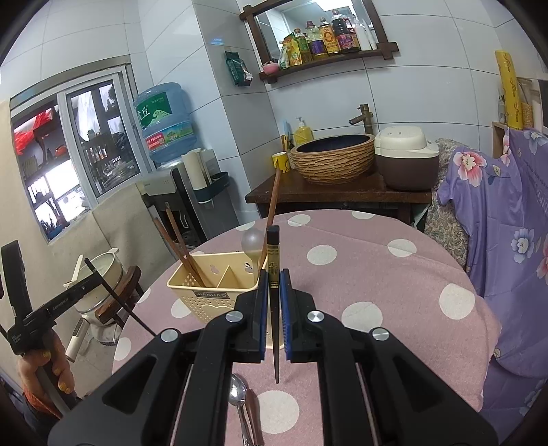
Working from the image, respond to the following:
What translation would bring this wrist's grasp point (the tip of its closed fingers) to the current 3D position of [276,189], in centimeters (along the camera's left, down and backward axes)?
(-0.3, -7.5, -12.2)

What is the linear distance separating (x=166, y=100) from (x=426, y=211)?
1156mm

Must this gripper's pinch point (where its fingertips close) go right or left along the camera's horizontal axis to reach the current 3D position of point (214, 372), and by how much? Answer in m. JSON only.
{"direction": "left", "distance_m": 0.017}

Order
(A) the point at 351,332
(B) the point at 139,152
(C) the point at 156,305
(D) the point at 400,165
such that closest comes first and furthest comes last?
(A) the point at 351,332 < (C) the point at 156,305 < (D) the point at 400,165 < (B) the point at 139,152

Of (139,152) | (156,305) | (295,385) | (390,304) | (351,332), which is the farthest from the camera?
(139,152)

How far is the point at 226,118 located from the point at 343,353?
98.8 cm

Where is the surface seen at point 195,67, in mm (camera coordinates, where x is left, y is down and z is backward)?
(376, -751, -768)

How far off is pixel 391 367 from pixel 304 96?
1.224 m

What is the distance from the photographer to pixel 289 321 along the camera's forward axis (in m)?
0.074

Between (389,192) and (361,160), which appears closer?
(389,192)

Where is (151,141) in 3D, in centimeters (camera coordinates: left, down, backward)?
(56.9, -37.8, -82.1)

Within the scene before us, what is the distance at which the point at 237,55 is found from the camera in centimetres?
82.4

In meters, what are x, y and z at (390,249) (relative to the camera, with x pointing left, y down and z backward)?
(-0.258, 0.060, -0.408)

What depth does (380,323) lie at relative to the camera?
0.277 meters

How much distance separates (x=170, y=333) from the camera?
0.197 ft

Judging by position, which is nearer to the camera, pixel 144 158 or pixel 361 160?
pixel 361 160

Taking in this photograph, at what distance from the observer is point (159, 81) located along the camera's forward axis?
914 millimetres

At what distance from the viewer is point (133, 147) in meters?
0.946

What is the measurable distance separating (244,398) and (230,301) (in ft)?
0.504

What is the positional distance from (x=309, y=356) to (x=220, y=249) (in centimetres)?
58.1

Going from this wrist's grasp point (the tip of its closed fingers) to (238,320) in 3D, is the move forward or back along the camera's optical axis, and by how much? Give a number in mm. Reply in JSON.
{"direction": "back", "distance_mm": 57}

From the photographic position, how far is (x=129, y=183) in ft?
3.163

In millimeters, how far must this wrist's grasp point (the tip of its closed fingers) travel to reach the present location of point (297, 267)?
341

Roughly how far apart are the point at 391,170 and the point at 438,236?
0.298 metres

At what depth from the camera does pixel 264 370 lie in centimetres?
26.3

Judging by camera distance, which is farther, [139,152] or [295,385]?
[139,152]

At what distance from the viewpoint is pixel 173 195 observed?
887 millimetres
